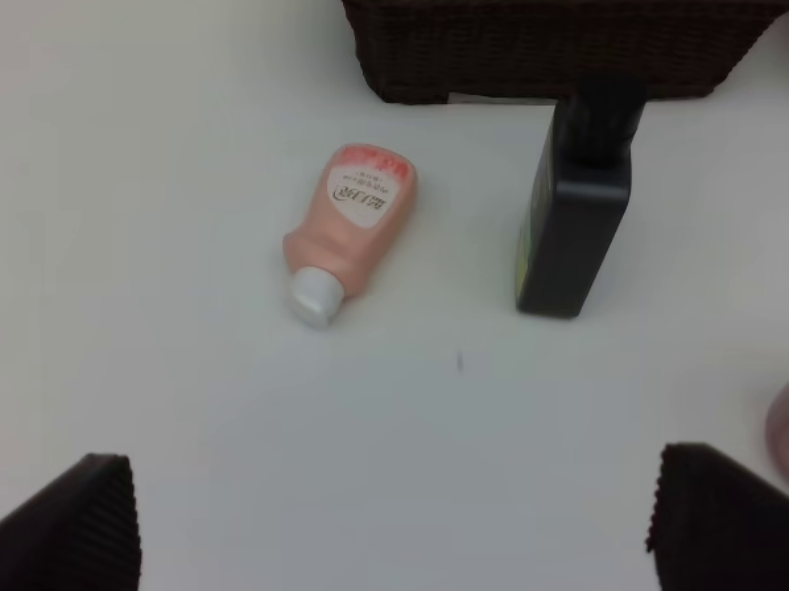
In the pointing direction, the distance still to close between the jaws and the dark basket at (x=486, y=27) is 0.386 m.
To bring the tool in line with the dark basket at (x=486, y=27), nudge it right.
